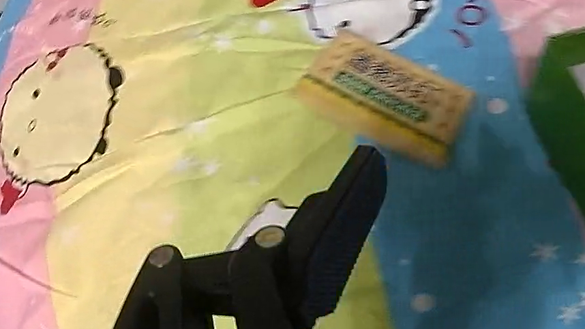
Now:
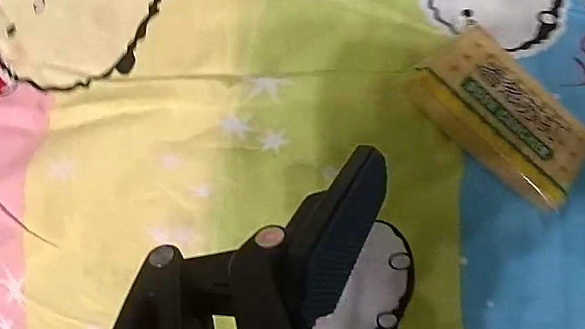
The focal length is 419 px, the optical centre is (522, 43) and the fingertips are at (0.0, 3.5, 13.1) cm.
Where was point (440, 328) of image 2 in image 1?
[362, 293]
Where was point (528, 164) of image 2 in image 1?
[404, 129]
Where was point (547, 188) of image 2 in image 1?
[428, 146]
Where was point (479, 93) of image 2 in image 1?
[351, 81]
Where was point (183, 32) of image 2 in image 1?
[137, 110]
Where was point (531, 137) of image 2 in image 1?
[403, 105]
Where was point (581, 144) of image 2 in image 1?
[458, 100]
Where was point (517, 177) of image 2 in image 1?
[399, 142]
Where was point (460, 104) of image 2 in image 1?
[338, 95]
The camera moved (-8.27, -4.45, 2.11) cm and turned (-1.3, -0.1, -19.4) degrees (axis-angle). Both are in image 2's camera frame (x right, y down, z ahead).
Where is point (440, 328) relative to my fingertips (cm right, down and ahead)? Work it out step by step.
Match in image 1: (362, 293)
Lens distortion: too large to triangulate
Depth ≈ 16.4 cm
Right of the camera ≈ -3.9 cm
Down from the camera ≈ 13.6 cm
Offset = (right, down, depth) - fingertips = (-3.9, 13.6, 16.4) - (0.0, 3.5, 13.1) = (-3.9, 10.1, 3.3) cm
If I closed now, would that point be between the fingertips? no
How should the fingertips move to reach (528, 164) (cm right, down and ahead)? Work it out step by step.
Match in image 1: (404, 129)
Lens distortion: small
Corrected for the turn = (404, 129) rotated by (1.3, 0.1, 19.4) degrees = (385, 76)
Disparity in x = 385 - 528 = -143 px
Pixels from centre = 385 - 522 = -137 px
Depth = (focal length · move right - pixels from centre · move ahead) / disparity = (419 · (-8.27) - (-137) · 2.11) / (-143) = (-3465.13 - (-289.07)) / (-143) = -3176.06 / (-143) = 22.2 cm
Right of the camera ≈ 0.3 cm
Down from the camera ≈ 6.6 cm
Offset = (right, down, depth) - fingertips = (0.3, 6.6, 22.2) - (0.0, 3.5, 13.1) = (0.3, 3.1, 9.1) cm
If I closed now, would that point be between the fingertips? no
